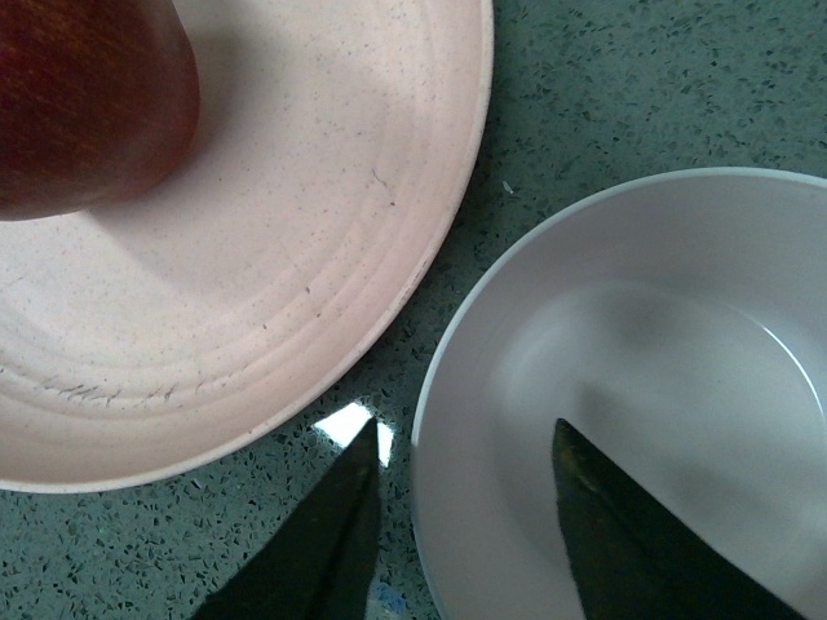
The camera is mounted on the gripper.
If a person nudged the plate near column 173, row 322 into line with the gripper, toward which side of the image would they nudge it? Right
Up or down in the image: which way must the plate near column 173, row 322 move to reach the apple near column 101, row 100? Up
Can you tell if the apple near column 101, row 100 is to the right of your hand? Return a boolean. False
